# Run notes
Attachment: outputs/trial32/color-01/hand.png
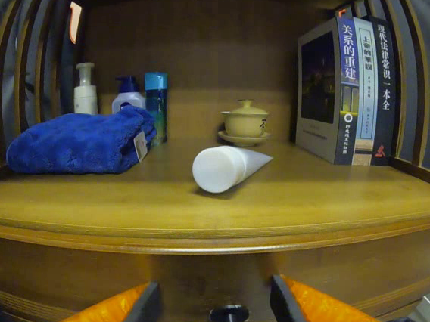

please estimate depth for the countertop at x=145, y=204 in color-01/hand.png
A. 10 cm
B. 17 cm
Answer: B
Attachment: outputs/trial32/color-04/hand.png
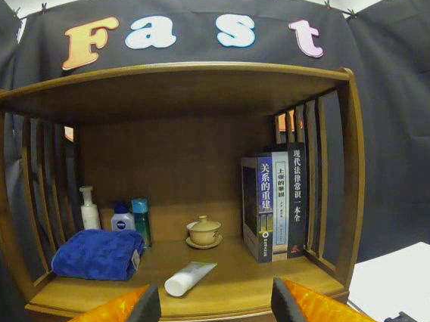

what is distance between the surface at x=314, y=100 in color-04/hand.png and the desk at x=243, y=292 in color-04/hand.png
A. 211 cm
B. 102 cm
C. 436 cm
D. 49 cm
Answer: D
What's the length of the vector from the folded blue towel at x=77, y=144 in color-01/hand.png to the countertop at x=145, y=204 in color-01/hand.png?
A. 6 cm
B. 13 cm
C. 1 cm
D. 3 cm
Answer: B
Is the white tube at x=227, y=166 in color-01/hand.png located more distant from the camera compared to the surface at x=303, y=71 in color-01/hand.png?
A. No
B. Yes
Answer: A
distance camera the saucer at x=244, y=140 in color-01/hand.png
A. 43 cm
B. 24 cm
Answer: A
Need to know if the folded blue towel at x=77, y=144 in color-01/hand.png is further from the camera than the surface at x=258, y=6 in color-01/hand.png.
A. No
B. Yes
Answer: A
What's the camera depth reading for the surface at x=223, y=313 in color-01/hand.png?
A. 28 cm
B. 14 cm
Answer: B
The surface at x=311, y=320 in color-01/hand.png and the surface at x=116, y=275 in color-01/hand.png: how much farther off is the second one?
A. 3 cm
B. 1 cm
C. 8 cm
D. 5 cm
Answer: D
